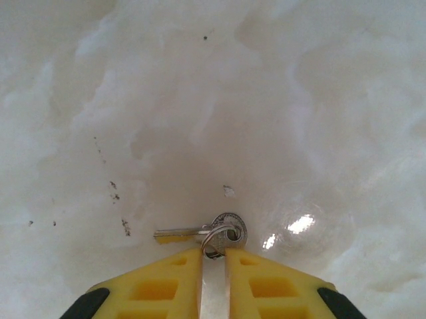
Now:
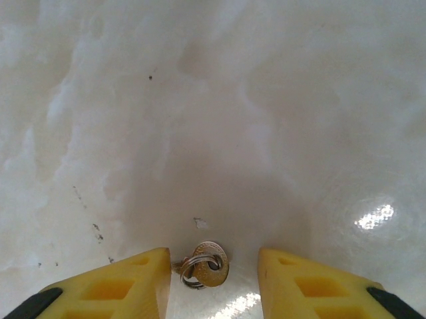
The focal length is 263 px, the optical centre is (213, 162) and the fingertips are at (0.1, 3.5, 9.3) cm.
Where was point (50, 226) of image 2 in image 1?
[55, 179]
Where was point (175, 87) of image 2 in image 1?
[229, 53]
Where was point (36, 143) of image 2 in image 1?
[55, 81]
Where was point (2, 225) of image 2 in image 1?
out of view
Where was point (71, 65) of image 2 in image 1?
[117, 4]
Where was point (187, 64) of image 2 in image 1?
[244, 34]
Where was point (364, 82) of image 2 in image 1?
[388, 85]
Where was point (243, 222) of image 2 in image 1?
[269, 195]
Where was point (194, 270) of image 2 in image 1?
[213, 240]
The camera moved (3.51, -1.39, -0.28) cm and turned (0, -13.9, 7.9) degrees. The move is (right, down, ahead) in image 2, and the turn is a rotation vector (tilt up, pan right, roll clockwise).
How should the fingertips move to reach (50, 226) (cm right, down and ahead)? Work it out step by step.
In image 1: (55, 179)
Lens distortion: small
Without the rotation = (55, 179) rotated by (0, 13.9, -7.9) degrees = (135, 193)
Disparity in x = 135 - 50 = 85 px
Pixels from centre = 135 - 213 = -78 px
Depth = (focal length * move right - pixels from centre * move ahead) / disparity = (263 * 3.51 - (-78) * (-0.28)) / 85 = (923.13 - 21.84) / 85 = 901.29 / 85 = 10.6 cm
Right of the camera = (x - centre x) * depth / focal length = (50 - 213) * 10.6 / 263 = -6.6 cm
Down from the camera = (y - centre y) * depth / focal length = (226 - 162) * 10.6 / 263 = 2.6 cm
Offset = (right, down, depth) - fingertips = (-6.6, 2.6, 10.6) - (0.1, 3.5, 9.3) = (-6.7, -0.9, 1.3) cm
Between the fingers? no
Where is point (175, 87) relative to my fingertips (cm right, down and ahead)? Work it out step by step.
In image 1: (229, 53)
Lens distortion: small
Without the rotation = (229, 53) rotated by (0, 13.9, -7.9) degrees = (279, 43)
Disparity in x = 279 - 175 = 104 px
Pixels from centre = 279 - 213 = 66 px
Depth = (focal length * move right - pixels from centre * move ahead) / disparity = (263 * 3.51 - 66 * (-0.28)) / 104 = (923.13 - (-18.48)) / 104 = 941.61 / 104 = 9.1 cm
Right of the camera = (x - centre x) * depth / focal length = (175 - 213) * 9.1 / 263 = -1.3 cm
Down from the camera = (y - centre y) * depth / focal length = (87 - 162) * 9.1 / 263 = -2.6 cm
Offset = (right, down, depth) - fingertips = (-1.3, -2.6, 9.1) - (0.1, 3.5, 9.3) = (-1.4, -6.1, -0.2) cm
Between the fingers? no
